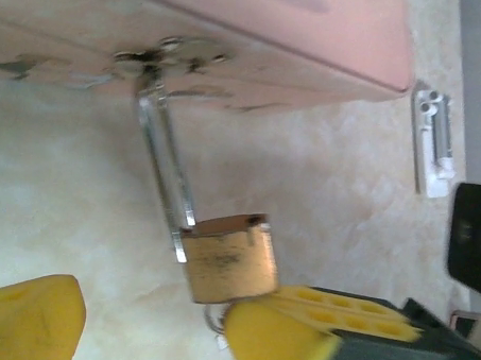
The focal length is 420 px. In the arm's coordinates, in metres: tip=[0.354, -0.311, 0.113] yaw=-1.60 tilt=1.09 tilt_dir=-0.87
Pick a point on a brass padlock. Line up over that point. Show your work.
Brass padlock: pixel (227, 250)
Spot straight below the gripper: (69, 269)
Gap right in the image ≈ 0.022 m
Gap up in the image ≈ 0.009 m
Image right, in the arm's axes = (cos(yaw), sin(yaw)) = (cos(-1.60), sin(-1.60)) = (-0.029, -1.000)
Image up, in the arm's axes = (-sin(yaw), cos(yaw)) = (1.000, -0.029)
Move = gap right × image right + gap up × image up = 0.022 × (-0.029, -1.000) + 0.009 × (1.000, -0.029) = (0.008, -0.022) m
New position = tip + move = (0.354, -0.311) + (0.008, -0.022) = (0.362, -0.333) m
Distance to move = √(0.008² + (-0.022)²) = 0.023 m
Already lined up (within 0.02 m)? 0.023 ≥ 0.02, so no
